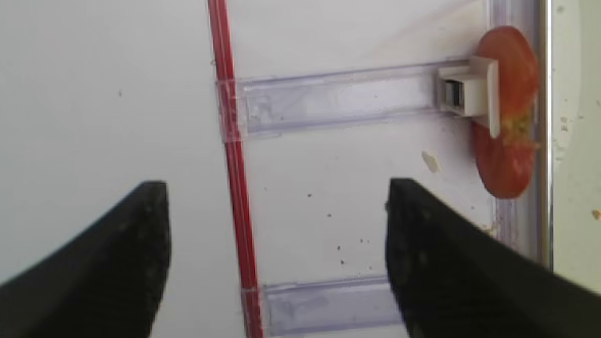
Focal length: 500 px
The approach depth from the fingertips to the red strip is about 159 millimeters.
To be aimed dead at the red strip, I should move in my camera view down.
The lateral shift required before the jaws line up with the red strip is 18 millimeters to the left.
The arm's lateral step to align the jaws with the red tomato slice at pixel (506, 156) is 120 millimeters to the right.
